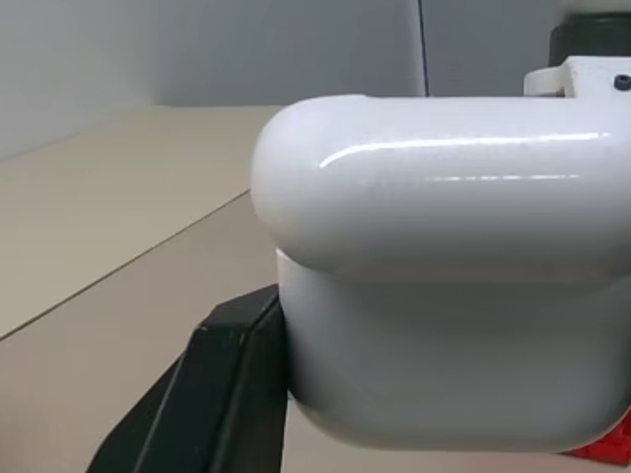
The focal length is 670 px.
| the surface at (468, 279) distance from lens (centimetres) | 7 |
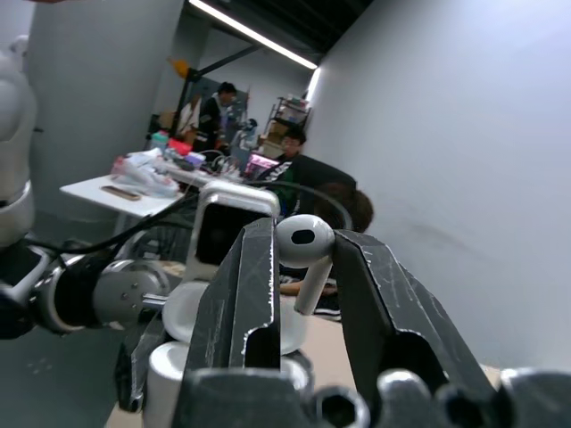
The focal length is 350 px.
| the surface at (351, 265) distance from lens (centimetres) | 8 |
